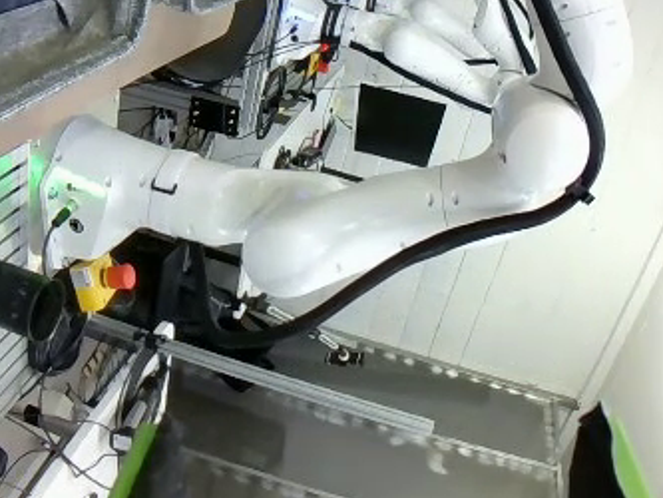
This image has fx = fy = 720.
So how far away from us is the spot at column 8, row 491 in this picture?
Approximately 93.0 cm

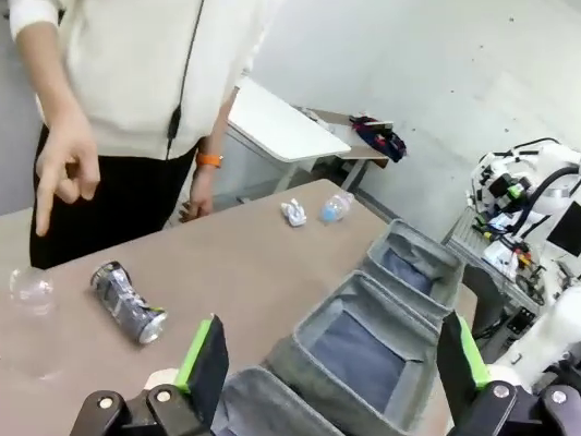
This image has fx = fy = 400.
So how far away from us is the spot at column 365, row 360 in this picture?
Approximately 63.1 cm

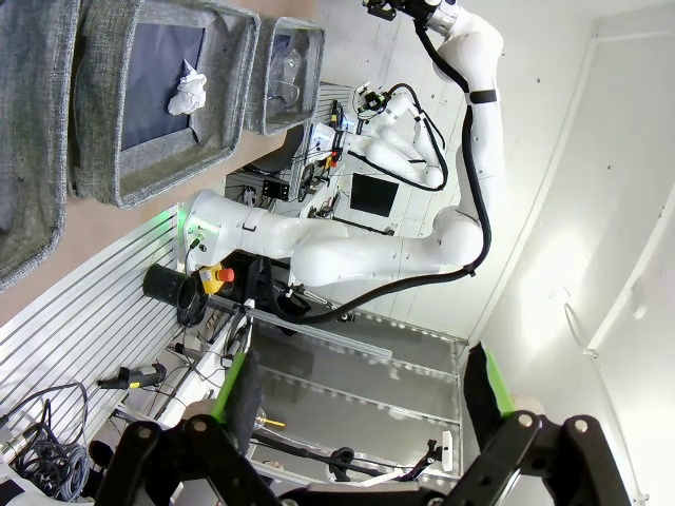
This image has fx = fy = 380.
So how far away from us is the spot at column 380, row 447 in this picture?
Approximately 267.8 cm

